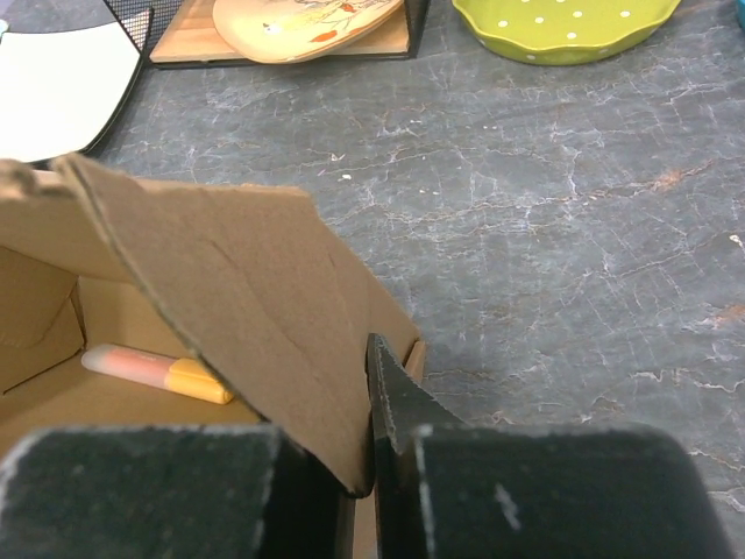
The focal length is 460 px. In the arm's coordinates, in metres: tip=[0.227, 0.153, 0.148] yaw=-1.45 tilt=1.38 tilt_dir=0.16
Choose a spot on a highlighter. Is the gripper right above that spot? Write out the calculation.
Highlighter: pixel (184, 377)
Where the gripper would land: (418, 428)
Offset right in the image ~ -0.151 m
Offset up in the image ~ 0.037 m
Image right, in the arm's axes = (cos(yaw), sin(yaw)) = (cos(-1.45), sin(-1.45)) = (0.121, -0.993)
Image up, in the arm's axes = (-sin(yaw), cos(yaw)) = (0.993, 0.121)
Move = offset right * image right + offset up * image up = -0.151 * (0.121, -0.993) + 0.037 * (0.993, 0.121) = (0.018, 0.154) m
New position = tip + move = (0.227, 0.153) + (0.018, 0.154) = (0.245, 0.307) m
Length of the move = sqrt(0.018**2 + 0.154**2) = 0.155 m
Lined up (within 0.02 m)? 0.155 >= 0.02, so no
